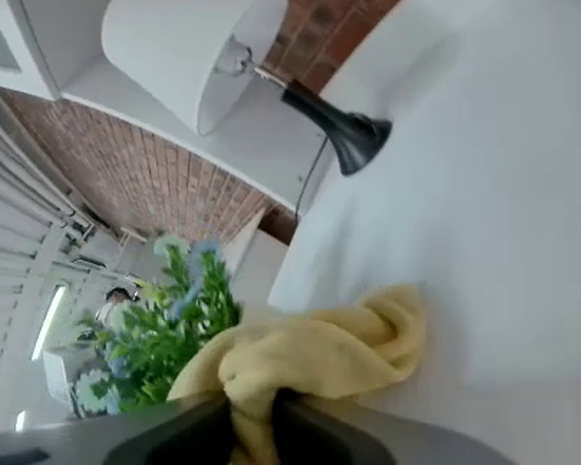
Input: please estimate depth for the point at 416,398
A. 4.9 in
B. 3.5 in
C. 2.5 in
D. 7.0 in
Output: B
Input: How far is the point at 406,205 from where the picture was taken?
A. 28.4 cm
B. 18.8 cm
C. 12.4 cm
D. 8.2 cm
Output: B
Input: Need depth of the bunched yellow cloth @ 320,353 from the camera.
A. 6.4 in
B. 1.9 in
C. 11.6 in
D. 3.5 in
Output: D
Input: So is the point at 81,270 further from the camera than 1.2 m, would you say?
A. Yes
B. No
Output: A
